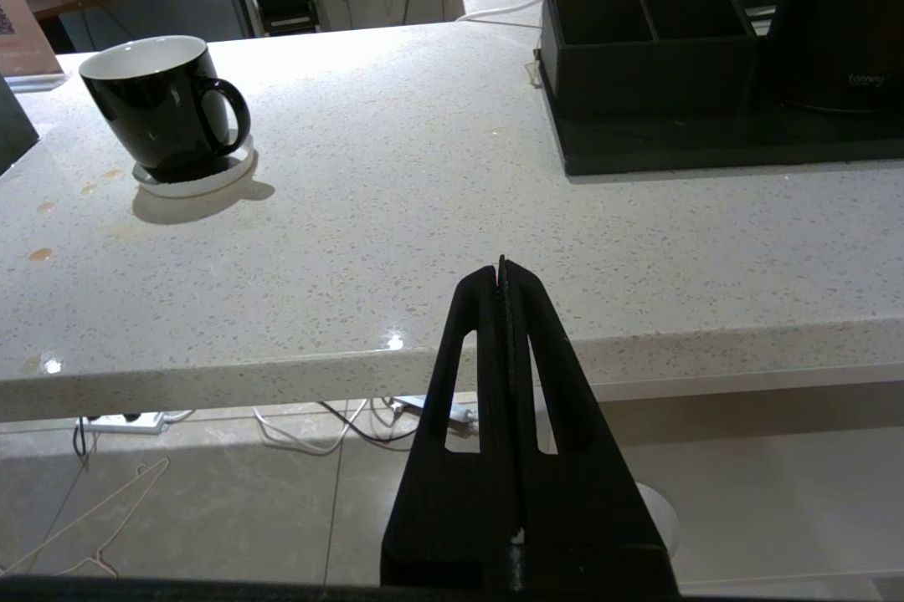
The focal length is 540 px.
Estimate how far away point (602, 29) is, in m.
0.494
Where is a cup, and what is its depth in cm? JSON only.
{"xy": [152, 80], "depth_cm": 37.0}
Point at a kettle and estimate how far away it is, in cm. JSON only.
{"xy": [855, 51], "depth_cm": 43.0}
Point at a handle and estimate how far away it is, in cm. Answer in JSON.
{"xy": [212, 84], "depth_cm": 40.7}
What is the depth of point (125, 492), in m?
1.176
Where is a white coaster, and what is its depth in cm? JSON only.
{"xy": [241, 157], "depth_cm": 42.4}
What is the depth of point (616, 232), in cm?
35.0
